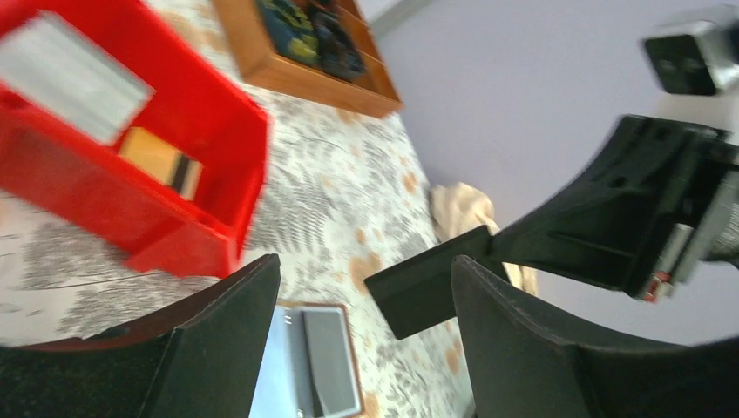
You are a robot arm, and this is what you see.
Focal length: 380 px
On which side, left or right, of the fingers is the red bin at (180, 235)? left
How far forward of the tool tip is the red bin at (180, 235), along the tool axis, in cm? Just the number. 4.0
